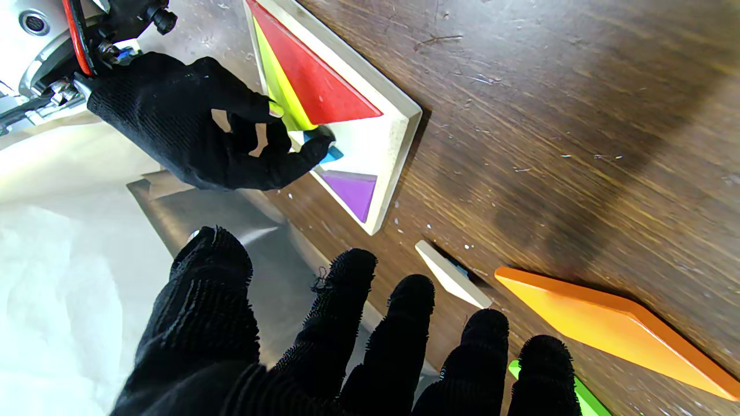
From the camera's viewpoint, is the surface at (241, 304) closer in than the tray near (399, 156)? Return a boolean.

True

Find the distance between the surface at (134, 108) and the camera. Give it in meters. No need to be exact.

0.20 meters

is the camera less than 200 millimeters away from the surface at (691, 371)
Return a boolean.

True

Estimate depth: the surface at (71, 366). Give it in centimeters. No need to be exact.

49 centimeters

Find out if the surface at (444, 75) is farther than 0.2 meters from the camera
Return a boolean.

False

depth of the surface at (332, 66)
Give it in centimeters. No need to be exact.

19 centimeters

